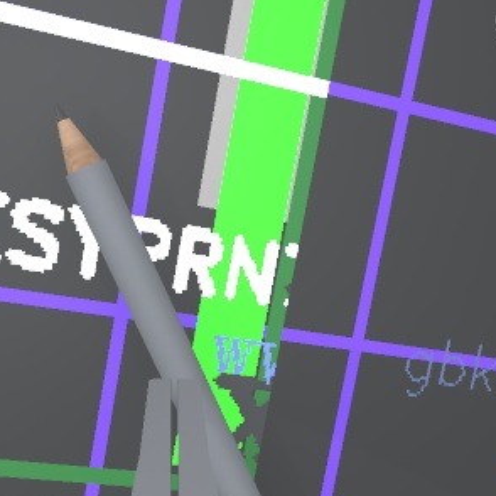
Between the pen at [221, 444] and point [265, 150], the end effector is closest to the pen at [221, 444].
